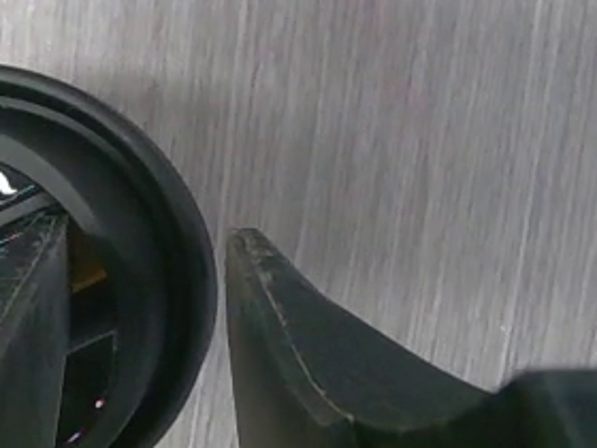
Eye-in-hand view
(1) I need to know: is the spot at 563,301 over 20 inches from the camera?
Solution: No
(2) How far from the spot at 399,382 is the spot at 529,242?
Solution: Close to 8.4 inches.
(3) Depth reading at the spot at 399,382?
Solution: Around 3.2 inches.
